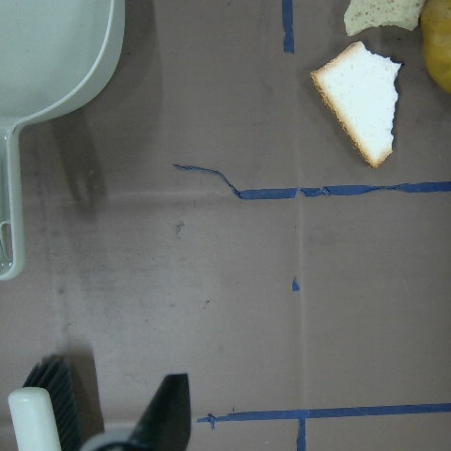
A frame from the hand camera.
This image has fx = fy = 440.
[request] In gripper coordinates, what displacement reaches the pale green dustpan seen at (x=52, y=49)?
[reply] 238mm left, then 196mm up, then 277mm forward
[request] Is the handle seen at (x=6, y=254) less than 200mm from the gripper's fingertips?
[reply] no
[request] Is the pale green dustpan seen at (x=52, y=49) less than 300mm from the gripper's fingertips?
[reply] no
